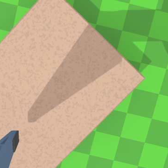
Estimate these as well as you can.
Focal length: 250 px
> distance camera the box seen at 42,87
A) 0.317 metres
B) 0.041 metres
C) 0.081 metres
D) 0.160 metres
D) 0.160 metres
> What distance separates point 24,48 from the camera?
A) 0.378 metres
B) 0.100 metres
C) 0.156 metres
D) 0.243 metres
C) 0.156 metres
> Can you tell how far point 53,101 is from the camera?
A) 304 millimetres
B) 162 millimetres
B) 162 millimetres
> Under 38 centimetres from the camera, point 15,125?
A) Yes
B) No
A) Yes
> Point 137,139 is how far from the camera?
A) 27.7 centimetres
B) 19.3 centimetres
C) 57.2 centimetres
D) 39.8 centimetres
B) 19.3 centimetres
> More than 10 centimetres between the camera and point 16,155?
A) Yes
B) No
A) Yes
